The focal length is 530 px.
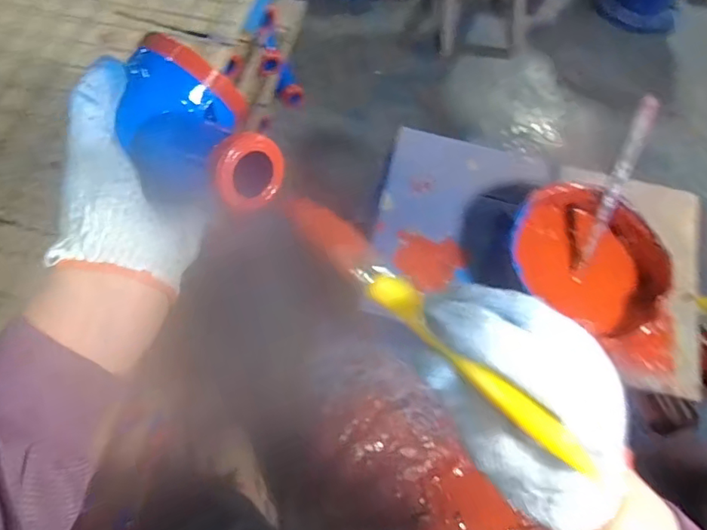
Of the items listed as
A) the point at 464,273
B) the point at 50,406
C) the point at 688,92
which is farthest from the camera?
the point at 688,92

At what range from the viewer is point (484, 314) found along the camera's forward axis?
234 millimetres

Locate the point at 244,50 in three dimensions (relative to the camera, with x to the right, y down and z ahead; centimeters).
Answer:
(-14.5, -28.4, 66.6)

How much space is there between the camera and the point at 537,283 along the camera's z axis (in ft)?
2.301

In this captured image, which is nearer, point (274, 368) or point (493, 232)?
point (493, 232)

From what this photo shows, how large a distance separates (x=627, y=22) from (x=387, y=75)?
1.980 feet

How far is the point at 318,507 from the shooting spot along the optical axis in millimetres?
725

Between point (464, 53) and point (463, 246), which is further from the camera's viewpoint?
point (464, 53)

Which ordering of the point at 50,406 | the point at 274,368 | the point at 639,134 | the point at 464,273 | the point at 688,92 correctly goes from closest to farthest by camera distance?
the point at 50,406, the point at 639,134, the point at 464,273, the point at 274,368, the point at 688,92

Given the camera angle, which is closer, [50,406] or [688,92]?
[50,406]

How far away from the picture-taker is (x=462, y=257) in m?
0.653

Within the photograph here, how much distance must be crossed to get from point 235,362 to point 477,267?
33.7cm

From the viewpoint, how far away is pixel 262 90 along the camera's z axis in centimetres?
78.9

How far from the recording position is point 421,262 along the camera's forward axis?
0.635 metres

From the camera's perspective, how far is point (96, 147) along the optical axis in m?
0.271

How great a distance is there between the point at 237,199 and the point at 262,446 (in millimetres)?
532

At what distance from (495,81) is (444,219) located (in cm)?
64.5

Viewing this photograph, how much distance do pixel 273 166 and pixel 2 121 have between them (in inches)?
14.14

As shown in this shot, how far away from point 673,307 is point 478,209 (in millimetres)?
237

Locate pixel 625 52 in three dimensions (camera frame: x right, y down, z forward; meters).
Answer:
(0.610, -0.482, 1.173)

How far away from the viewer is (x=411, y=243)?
2.099ft

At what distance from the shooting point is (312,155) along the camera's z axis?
999 mm

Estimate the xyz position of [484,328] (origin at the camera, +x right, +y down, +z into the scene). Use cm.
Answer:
(5.4, 2.5, 23.0)
